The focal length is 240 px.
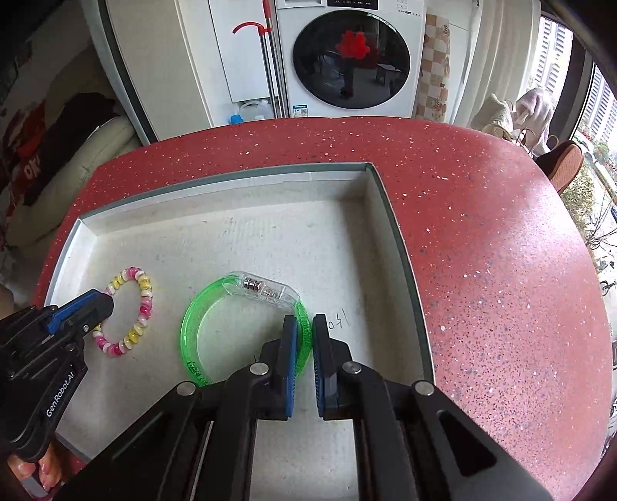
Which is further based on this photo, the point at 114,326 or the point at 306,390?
the point at 114,326

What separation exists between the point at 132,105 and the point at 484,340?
112.6cm

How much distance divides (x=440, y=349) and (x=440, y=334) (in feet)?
0.03

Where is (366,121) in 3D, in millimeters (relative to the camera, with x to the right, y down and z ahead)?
(80, -177, 251)

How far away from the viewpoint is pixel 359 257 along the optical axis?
153 mm

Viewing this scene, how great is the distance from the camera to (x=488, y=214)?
169mm

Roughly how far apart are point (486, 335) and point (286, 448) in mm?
144

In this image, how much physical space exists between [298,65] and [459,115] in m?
0.75

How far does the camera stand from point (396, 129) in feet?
0.79

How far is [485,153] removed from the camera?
0.22 metres

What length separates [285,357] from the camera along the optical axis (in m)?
0.08

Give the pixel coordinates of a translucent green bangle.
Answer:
(247, 328)

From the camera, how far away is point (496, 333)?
0.12 metres

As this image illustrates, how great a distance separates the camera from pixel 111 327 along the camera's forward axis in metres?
0.14

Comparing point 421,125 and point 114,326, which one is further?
point 421,125

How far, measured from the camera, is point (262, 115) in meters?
0.94

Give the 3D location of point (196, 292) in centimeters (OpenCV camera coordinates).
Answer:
(-7.1, 1.9, 14.8)
